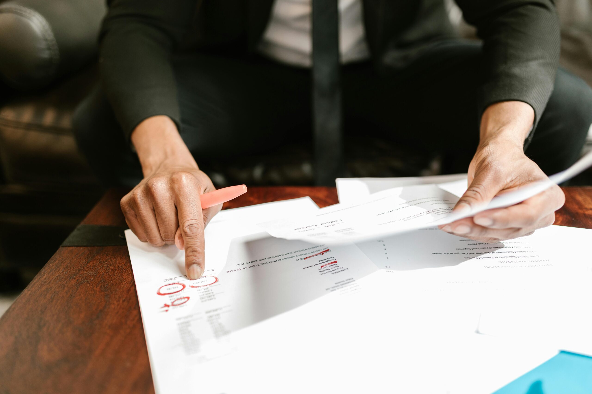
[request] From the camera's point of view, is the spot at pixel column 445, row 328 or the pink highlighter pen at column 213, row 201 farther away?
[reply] the pink highlighter pen at column 213, row 201
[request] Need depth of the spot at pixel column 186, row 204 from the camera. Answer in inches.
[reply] ~16.0 in
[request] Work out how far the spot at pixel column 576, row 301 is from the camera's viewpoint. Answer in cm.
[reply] ~35.1 cm
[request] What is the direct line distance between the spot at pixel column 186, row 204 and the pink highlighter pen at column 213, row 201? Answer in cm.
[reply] ~2.7 cm
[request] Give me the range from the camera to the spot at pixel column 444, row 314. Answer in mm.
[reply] ~339 mm
